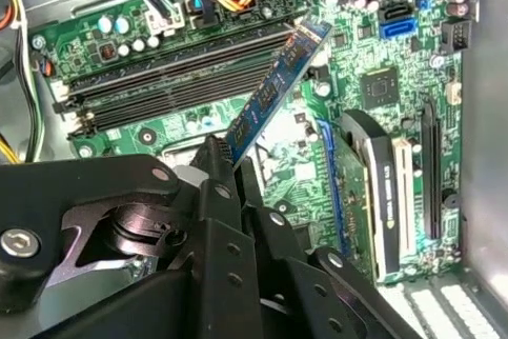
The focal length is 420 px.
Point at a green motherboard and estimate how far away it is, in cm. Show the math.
Pixel: (120, 79)
Endpoints: (58, 107), (459, 125)
Size in the image = sqrt((459 - 58)^2 + (125 - 107)^2) = 401 px
Physical size: about 24.8 cm
Depth = focal length * physical size / size in the image = 420 * 24.8 / 401 = 26.0 cm
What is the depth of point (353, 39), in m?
0.239
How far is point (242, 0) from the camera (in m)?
0.203
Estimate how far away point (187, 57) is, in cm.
23.8
